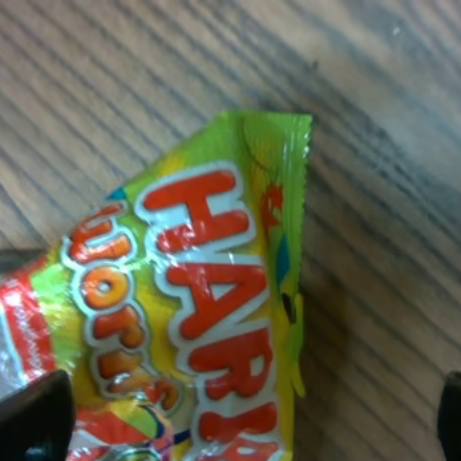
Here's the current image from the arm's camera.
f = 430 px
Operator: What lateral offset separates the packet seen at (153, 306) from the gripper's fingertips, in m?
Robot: left by 0.022 m
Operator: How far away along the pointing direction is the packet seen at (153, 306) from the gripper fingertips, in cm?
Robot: 0.8 cm
